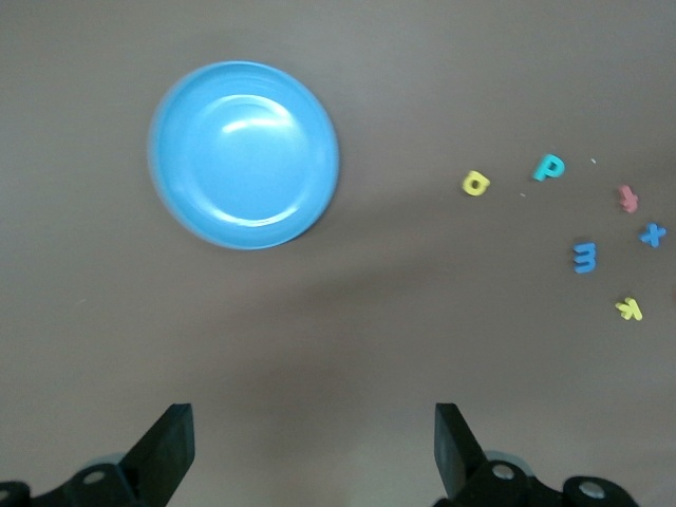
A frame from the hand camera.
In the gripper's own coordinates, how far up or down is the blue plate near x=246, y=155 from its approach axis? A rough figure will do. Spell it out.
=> up fifteen centimetres
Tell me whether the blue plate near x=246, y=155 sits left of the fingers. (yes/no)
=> yes
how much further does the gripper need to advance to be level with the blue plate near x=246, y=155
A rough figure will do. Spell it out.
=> thirty-one centimetres
